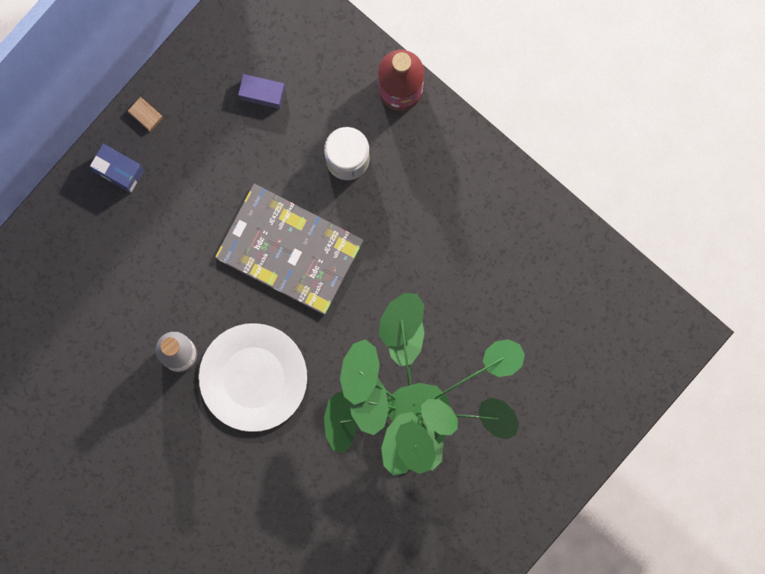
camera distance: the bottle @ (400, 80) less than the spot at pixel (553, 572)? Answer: yes
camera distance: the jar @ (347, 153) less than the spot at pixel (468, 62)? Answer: yes
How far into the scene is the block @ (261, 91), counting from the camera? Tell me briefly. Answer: Estimated at 17 ft.
